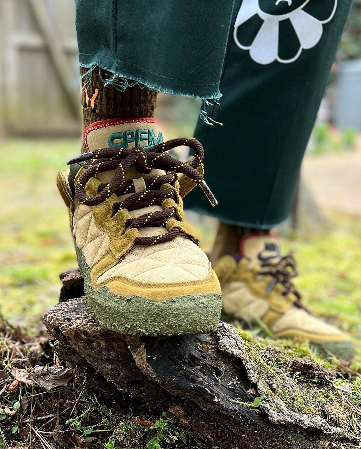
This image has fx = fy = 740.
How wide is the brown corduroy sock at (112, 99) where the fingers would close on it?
About 8 cm.
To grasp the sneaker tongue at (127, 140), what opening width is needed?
About 8 cm.
